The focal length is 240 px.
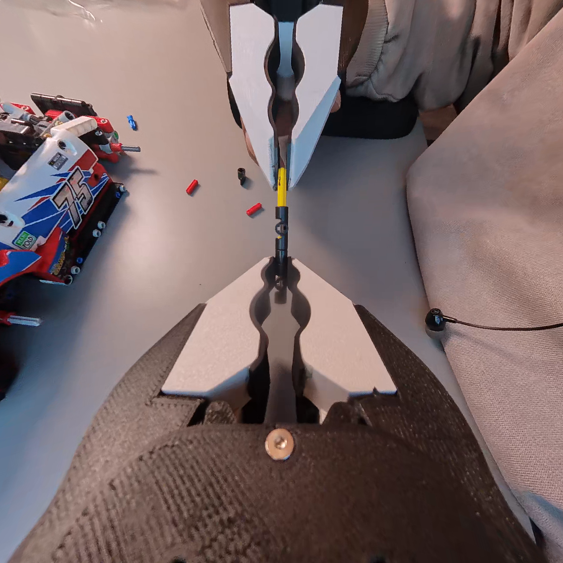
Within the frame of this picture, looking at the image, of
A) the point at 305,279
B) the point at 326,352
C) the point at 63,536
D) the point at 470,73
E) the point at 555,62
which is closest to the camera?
the point at 63,536

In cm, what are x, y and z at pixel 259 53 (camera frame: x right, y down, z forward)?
(-1.2, -12.5, 13.1)

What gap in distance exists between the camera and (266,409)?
0.144m

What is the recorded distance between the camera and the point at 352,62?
0.221 meters

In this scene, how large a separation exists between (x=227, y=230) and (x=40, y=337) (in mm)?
140

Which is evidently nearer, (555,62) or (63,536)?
(63,536)

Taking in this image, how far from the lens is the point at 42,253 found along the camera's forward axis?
148mm

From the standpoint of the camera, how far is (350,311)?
92 millimetres

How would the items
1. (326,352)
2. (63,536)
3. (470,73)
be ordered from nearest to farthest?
(63,536) < (326,352) < (470,73)

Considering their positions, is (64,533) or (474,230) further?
(474,230)

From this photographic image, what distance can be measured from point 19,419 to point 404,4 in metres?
0.396

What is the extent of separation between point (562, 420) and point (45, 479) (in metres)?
0.263

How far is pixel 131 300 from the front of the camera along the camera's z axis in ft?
0.541

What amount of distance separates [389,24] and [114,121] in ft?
0.889

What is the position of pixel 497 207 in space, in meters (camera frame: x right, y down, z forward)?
(0.146, -0.050, 0.161)

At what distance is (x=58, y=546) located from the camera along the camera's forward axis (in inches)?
1.50

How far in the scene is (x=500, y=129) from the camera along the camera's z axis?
0.562 feet

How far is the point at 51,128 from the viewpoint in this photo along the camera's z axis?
16.7cm

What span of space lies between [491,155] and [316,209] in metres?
0.130

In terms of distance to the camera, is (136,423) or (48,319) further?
(48,319)

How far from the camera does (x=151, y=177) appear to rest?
21.6cm

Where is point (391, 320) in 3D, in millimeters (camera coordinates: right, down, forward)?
(82, 29, 177)

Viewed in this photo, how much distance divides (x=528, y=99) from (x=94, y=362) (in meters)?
0.329
